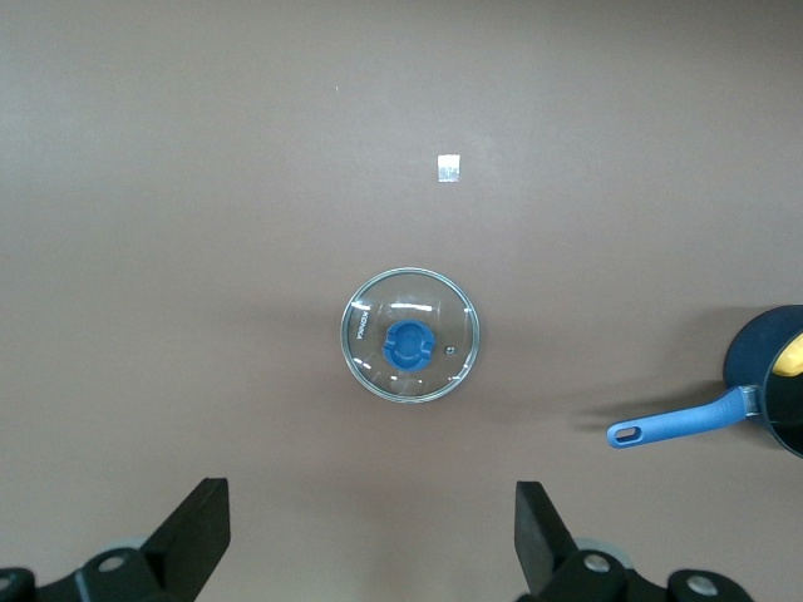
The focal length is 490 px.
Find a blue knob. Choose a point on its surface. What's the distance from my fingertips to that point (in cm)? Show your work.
Where the fingertips would meet: pixel (374, 490), depth ≈ 16.4 cm
Blue knob: pixel (408, 348), depth ≈ 56.5 cm
Forward = object depth - fingertip depth = 56.5 - 16.4 = 40.1 cm
Right of the fingertips ≈ 1.4 cm
Down from the fingertips ≈ -1.4 cm
Total distance = sqrt(forward^2 + right^2 + down^2) = sqrt(40.1^2 + 1.4^2 + (-1.4)^2) = 40.1 cm
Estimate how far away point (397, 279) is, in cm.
59.7
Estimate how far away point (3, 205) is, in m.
0.61
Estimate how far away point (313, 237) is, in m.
0.59
